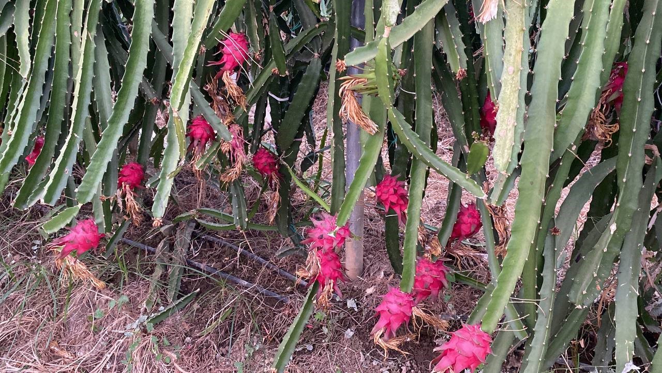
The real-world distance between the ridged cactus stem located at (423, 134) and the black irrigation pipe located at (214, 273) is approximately 3 ft.
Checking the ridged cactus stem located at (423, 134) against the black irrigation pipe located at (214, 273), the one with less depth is the ridged cactus stem.
